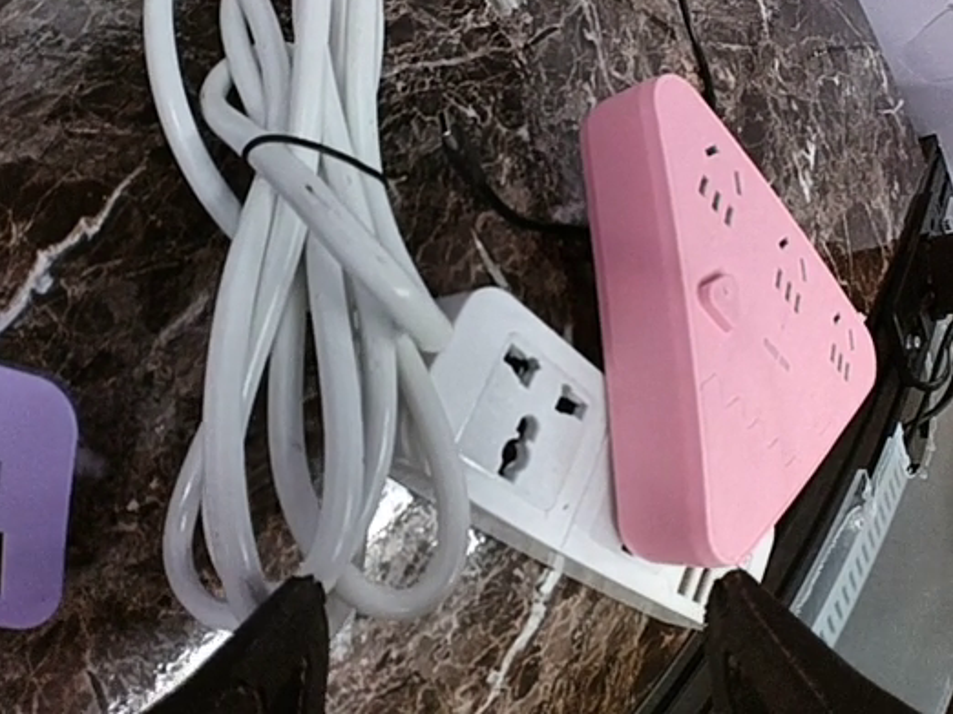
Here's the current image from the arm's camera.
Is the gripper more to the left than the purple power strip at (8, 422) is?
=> no
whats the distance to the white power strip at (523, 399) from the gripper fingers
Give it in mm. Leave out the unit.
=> 63
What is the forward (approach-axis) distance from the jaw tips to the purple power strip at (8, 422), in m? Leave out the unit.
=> 0.019
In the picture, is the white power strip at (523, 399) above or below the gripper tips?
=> above
